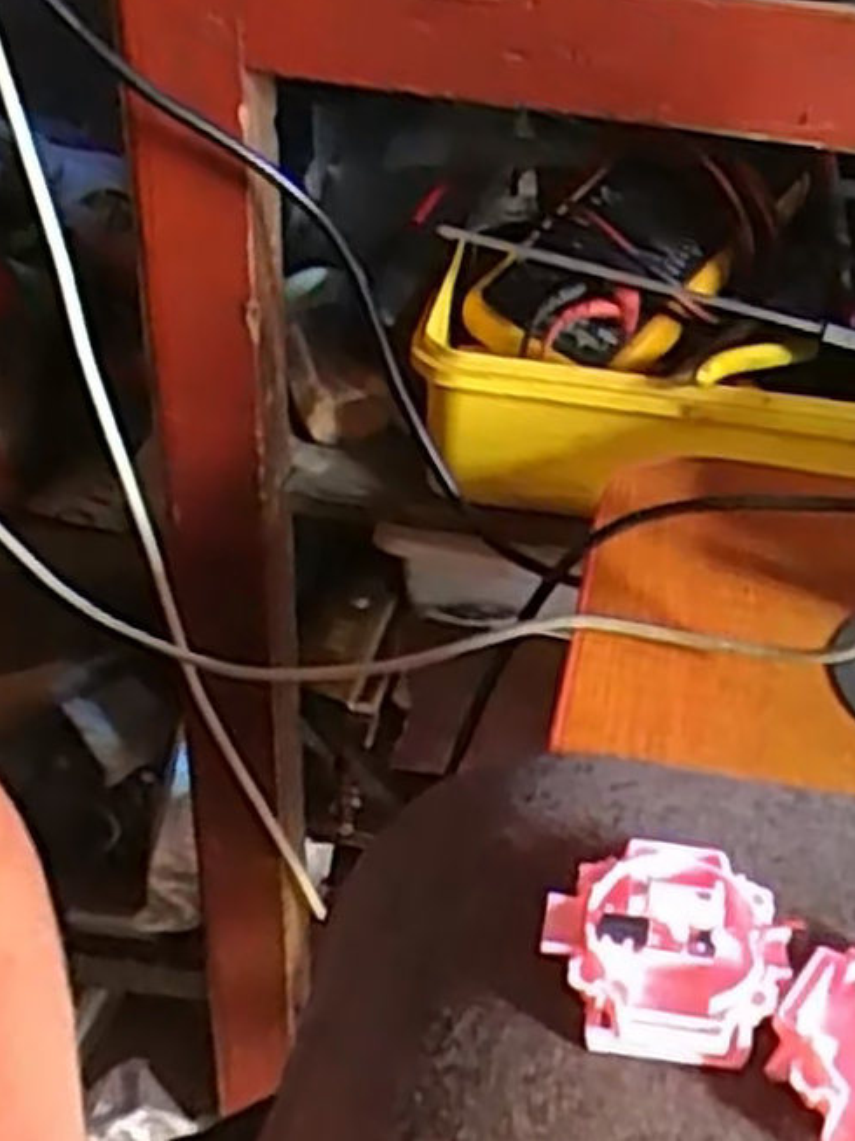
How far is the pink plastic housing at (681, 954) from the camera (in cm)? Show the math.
Opposite edges: (539, 951), (789, 951)
Actual span ~ 5.8 cm
Apparent span = 789 - 539 = 250 px
Focal length ~ 1330 px
Distance = focal length * actual span / apparent span = 1330 * 5.8 / 250 = 30.9 cm
